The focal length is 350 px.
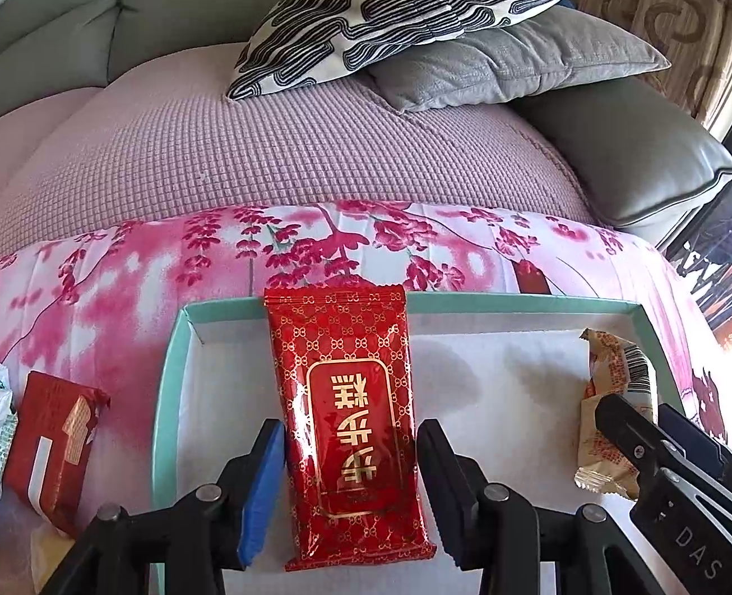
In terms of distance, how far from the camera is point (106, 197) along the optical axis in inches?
8.33

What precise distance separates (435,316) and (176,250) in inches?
6.00

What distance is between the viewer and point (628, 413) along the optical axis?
11.1 cm

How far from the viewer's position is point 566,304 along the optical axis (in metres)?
0.182

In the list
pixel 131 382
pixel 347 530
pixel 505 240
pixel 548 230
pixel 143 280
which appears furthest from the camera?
pixel 548 230

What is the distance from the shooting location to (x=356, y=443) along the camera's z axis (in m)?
0.115

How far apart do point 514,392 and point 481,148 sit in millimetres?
247

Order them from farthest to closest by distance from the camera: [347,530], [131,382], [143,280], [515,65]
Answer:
[515,65] → [143,280] → [131,382] → [347,530]

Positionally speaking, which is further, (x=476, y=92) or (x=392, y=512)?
(x=476, y=92)

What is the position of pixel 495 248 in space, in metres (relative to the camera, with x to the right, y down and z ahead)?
(0.089, -0.035, 0.224)

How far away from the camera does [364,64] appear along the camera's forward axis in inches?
11.63

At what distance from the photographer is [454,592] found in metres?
0.103

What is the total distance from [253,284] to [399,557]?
0.148 metres

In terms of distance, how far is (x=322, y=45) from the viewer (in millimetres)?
267

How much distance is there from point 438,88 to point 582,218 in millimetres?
207

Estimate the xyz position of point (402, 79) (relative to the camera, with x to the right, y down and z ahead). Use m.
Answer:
(0.040, -0.228, 0.305)

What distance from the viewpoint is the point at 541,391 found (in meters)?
0.170

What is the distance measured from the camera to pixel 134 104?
0.296 m

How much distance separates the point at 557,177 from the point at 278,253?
12.79 inches

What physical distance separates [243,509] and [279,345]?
0.223 feet

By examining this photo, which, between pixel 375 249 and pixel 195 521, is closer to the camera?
pixel 195 521

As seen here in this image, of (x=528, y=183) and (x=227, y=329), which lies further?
(x=528, y=183)

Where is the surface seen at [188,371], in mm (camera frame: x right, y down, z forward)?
(-76, 30, 131)
